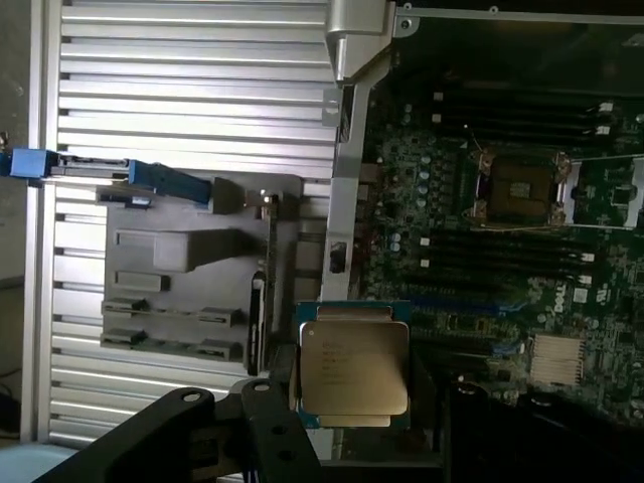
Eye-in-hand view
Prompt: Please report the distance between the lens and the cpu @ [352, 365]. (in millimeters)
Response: Somewhere near 137 mm.

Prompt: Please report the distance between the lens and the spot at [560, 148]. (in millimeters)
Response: Somewhere near 370 mm.

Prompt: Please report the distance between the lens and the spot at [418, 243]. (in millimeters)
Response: Somewhere near 387 mm.

